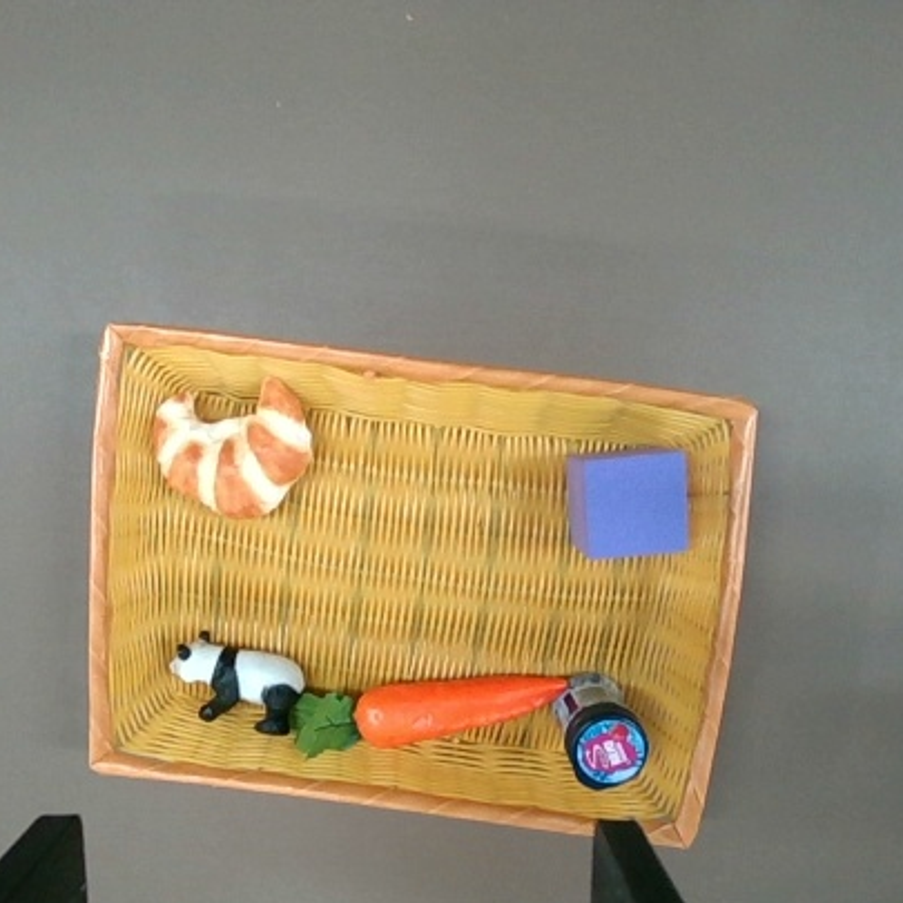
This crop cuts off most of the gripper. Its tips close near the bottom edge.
Could you tell me how far to the left or right the basket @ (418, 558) is from the fingers? [inches] 1.0 to the right
What's the distance to the basket from the camera position? [inches] 23.2
by how far is the basket above or below the gripper axis in the wrist cam image
[inches] 0.6 up
